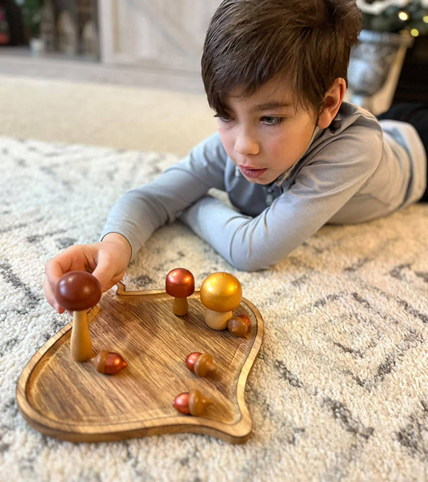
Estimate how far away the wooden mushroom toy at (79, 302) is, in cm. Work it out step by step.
Edges: (78, 271), (78, 361)
Real size ~ 9.3 cm
Size in pixels = 361 - 271 = 90 px
Focal length ~ 440 px
Distance from the camera = focal length * real size / size in pixels = 440 * 9.3 / 90 = 45.5 cm
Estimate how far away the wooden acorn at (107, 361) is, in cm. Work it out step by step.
Edges: (91, 362), (126, 362)
Real size ~ 3.9 cm
Size in pixels = 126 - 91 = 35 px
Distance from the camera = focal length * real size / size in pixels = 440 * 3.9 / 35 = 49.0 cm
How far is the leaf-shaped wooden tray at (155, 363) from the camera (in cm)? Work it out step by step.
Edges: (27, 362), (252, 363)
Real size ~ 25.2 cm
Size in pixels = sqrt((252 - 27)**2 + (363 - 362)**2) = 225 px
Distance from the camera = focal length * real size / size in pixels = 440 * 25.2 / 225 = 49.3 cm
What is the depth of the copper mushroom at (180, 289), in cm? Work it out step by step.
Edges: (180, 268), (180, 316)
Real size ~ 6.3 cm
Size in pixels = 316 - 268 = 48 px
Distance from the camera = focal length * real size / size in pixels = 440 * 6.3 / 48 = 57.8 cm
